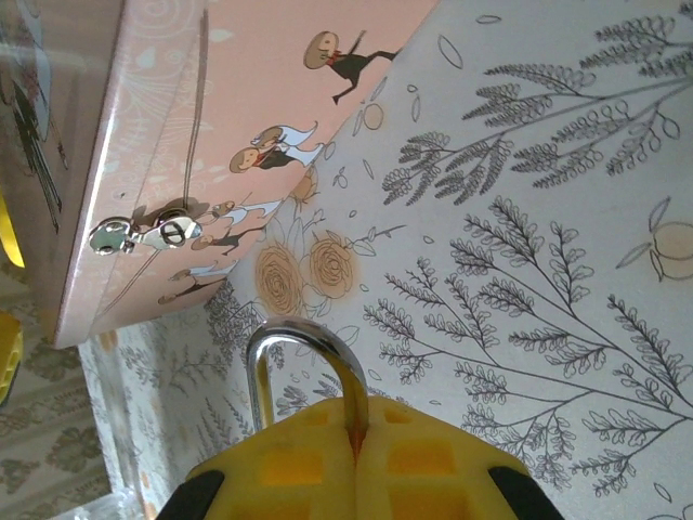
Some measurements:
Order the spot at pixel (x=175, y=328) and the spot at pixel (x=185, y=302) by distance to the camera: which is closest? The spot at pixel (x=185, y=302).
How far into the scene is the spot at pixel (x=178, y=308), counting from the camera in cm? 25.1 cm.
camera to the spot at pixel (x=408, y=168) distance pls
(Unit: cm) 14.6 cm.
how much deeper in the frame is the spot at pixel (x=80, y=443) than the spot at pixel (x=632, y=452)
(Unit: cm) 51.6 cm.
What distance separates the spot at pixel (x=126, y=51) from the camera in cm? 9.8 cm.
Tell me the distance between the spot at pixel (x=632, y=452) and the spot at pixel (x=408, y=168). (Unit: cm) 10.5 cm.
